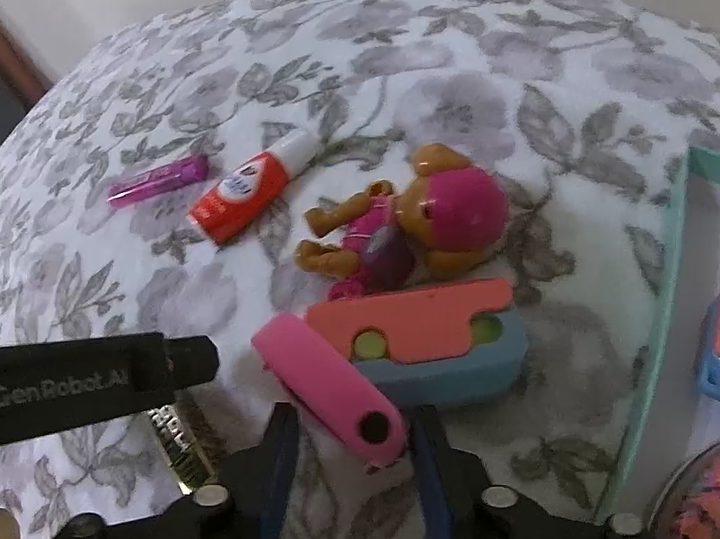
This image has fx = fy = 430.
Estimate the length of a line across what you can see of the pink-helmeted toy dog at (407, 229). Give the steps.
Physical size ≈ 7.2 cm
Edge pixels: (327, 275), (495, 180)
Size in pixels = √((495 − 327)² + (275 − 180)²) = 193 px
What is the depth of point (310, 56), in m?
0.280
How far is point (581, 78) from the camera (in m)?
0.194
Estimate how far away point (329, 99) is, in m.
0.241
